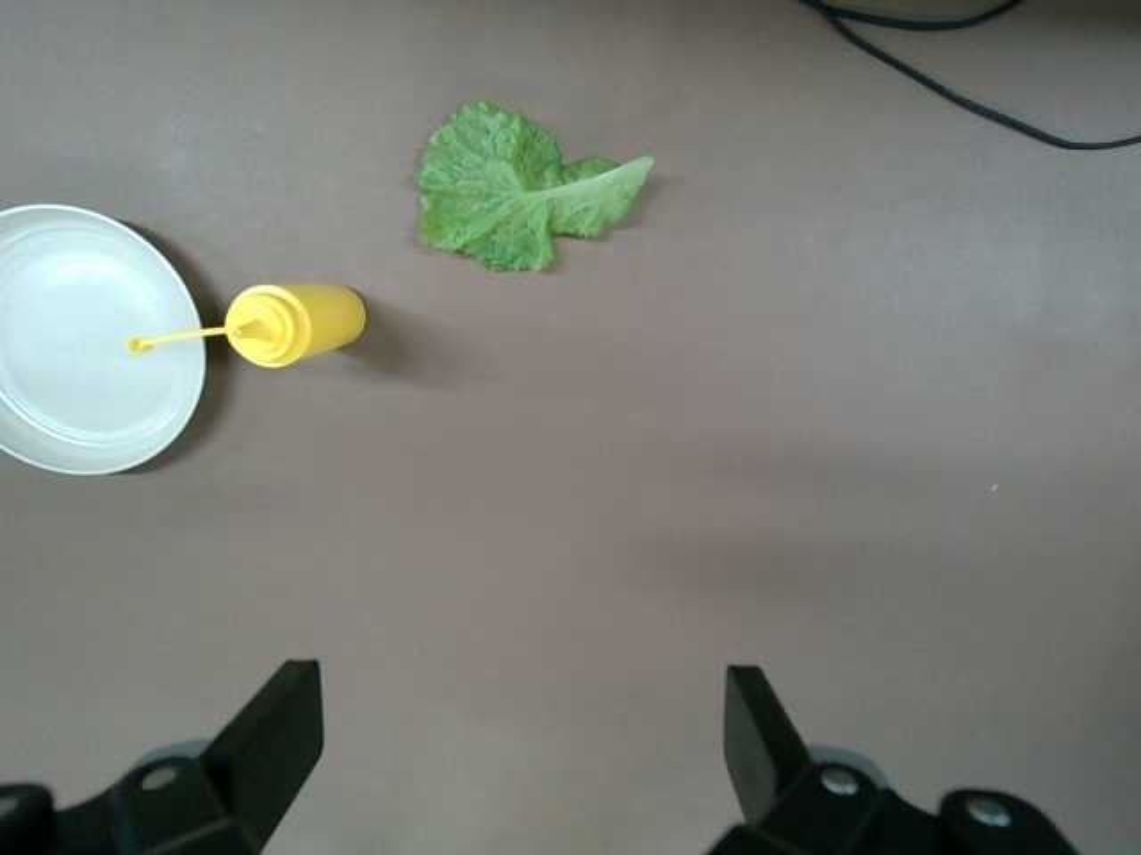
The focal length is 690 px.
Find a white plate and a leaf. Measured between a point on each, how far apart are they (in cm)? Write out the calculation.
White plate: at (90, 408), depth ≈ 53.4 cm
Leaf: at (501, 195), depth ≈ 50.0 cm
Gap across the image ≈ 36.0 cm
Depth gap = 53.4 - 50.0 = 3.4 cm
Distance = √(gap across the image² + depth gap²) = √(36.0² + 3.4²) = 36.2 cm
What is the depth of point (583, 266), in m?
0.532
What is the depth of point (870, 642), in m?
0.603
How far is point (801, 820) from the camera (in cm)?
9.5
